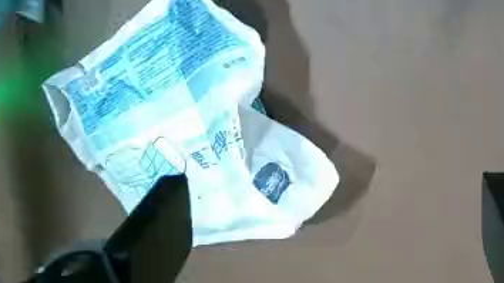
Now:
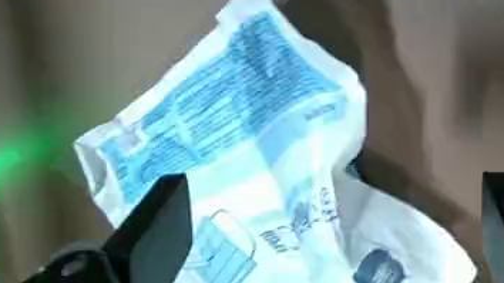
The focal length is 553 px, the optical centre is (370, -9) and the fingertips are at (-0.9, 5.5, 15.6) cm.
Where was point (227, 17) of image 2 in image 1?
out of view
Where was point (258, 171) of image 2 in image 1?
[187, 106]
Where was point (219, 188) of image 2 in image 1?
[159, 119]
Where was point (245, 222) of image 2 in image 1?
[178, 145]
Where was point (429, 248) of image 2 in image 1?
[309, 162]
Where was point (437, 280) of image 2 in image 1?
[313, 186]
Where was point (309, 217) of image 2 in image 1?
[226, 141]
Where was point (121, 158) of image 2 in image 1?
[82, 96]
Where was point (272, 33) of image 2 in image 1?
[199, 2]
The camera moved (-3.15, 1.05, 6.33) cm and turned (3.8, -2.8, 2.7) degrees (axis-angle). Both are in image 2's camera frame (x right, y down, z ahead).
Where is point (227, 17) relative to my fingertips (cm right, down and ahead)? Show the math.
Same point in image 1: out of view, so can't triangulate
Depth by eye: about 20.4 cm
Right of the camera = (x - centre x) * depth / focal length = (227 - 370) * 20.4 / 553 = -5.3 cm
Down from the camera = (y - centre y) * depth / focal length = (17 - (-9)) * 20.4 / 553 = 1.0 cm
Offset = (right, down, depth) - fingertips = (-5.3, 1.0, 20.4) - (-0.9, 5.5, 15.6) = (-4.4, -4.5, 4.8) cm
Between the fingers? no
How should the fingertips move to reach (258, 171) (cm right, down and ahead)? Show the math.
Same point in image 1: (187, 106)
Lens distortion: small
Corrected for the turn = (187, 106) rotated by (-3.8, 2.8, -2.7) degrees = (220, 151)
Shift in x = 220 - 258 = -38 px
Pixels from centre = 220 - 370 = -150 px
Depth = (focal length * move right - pixels from centre * move ahead) / shift = (553 * (-3.15) - (-150) * 6.33) / (-38) = (-1741.95 - (-949.5)) / (-38) = -792.45 / (-38) = 20.9 cm
Right of the camera = (x - centre x) * depth / focal length = (258 - 370) * 20.9 / 553 = -4.2 cm
Down from the camera = (y - centre y) * depth / focal length = (171 - (-9)) * 20.9 / 553 = 6.8 cm
Offset = (right, down, depth) - fingertips = (-4.2, 6.8, 20.9) - (-0.9, 5.5, 15.6) = (-3.3, 1.3, 5.3) cm
Between the fingers? no
